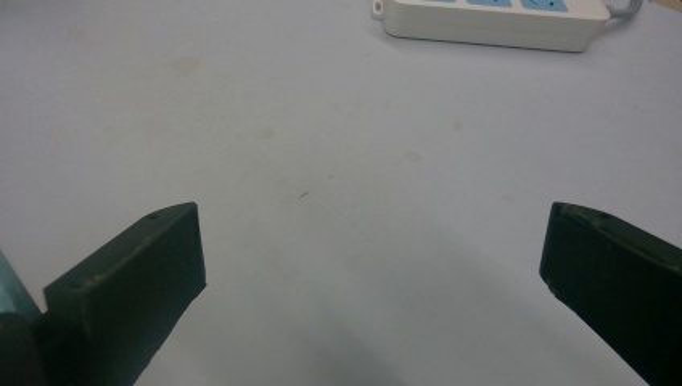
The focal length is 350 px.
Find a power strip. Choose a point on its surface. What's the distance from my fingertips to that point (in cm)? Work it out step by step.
Where the fingertips would meet: pixel (368, 213), depth ≈ 11.2 cm
Power strip: pixel (489, 23), depth ≈ 25.9 cm
Forward = object depth − fingertip depth = 25.9 − 11.2 = 14.7 cm
Right of the fingertips ≈ 10.3 cm
Down from the fingertips ≈ -13.3 cm
Distance = √(forward² + right² + down²) = √(14.7² + 10.3² + (-13.3)²) = 22.3 cm
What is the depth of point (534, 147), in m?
0.221
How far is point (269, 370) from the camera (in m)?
0.143
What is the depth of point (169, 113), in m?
0.218
